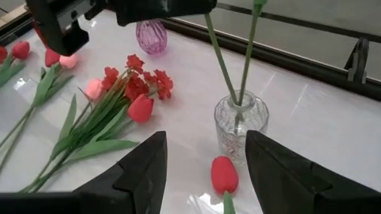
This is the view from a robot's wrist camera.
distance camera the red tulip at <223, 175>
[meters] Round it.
~0.30 m
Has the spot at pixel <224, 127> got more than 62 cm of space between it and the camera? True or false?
False
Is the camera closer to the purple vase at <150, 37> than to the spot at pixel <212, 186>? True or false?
False
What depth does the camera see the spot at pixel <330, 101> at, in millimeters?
~374 mm
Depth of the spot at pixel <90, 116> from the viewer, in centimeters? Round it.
~40 cm
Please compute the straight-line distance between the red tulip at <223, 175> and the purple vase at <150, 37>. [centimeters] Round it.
~30 cm
